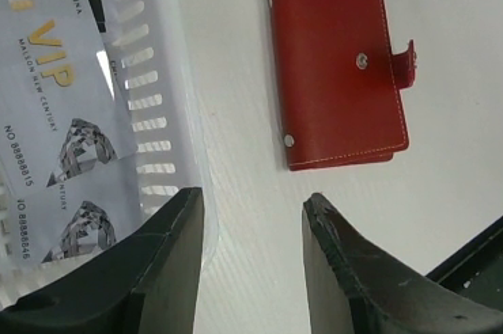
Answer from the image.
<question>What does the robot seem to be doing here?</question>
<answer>It seems to be sorting or picking up items on a table, though the exact task isn't clear.</answer>
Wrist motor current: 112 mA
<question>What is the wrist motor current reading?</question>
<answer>The wrist motor current is 112 mA.</answer>
<question>from the fingertips, is the closed red wallet @ [335, 61] under 6.3 centimetres away</question>
<answer>No</answer>
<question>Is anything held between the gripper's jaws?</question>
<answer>No, the jaws are open with nothing between them.</answer>
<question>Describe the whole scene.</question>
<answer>The dark jaws of a gripper reach over a pale surface. A red item with a snap strap lies near the top, and a whitish slotted plastic basket on the left has VIP cards with a diamond design in it. Part of a black object shows at the lower right edge.</answer>
